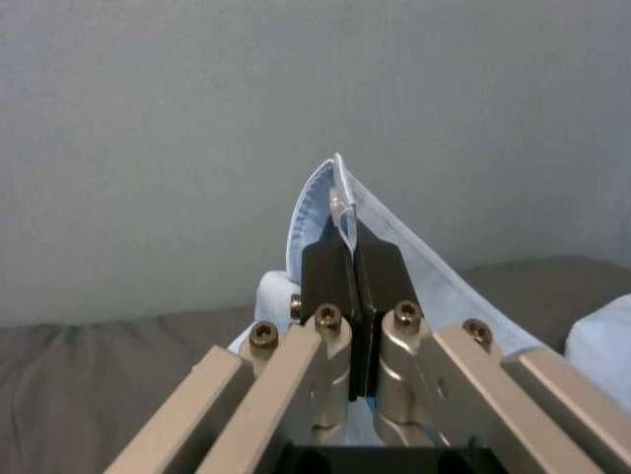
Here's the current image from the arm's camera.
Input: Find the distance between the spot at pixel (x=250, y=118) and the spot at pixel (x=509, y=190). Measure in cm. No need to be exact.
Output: 43 centimetres
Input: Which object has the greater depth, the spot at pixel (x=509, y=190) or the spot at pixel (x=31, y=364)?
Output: The spot at pixel (x=509, y=190)
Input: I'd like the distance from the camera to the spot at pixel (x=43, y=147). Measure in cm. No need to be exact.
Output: 38 centimetres
